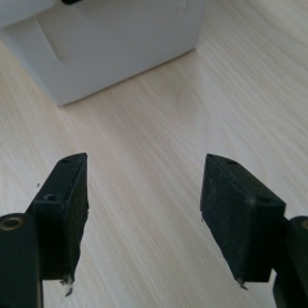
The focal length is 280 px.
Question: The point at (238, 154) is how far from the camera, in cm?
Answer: Somewhere near 24.7 centimetres.

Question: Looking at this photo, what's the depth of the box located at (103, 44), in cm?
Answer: Somewhere near 21.4 centimetres.

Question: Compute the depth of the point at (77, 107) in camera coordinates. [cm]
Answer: It's 26.7 centimetres away.

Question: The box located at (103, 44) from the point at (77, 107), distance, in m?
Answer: The distance is about 0.075 metres.

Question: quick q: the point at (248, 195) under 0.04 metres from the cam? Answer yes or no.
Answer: no

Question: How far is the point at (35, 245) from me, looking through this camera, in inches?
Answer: Roughly 2.3 inches from the viewpoint.

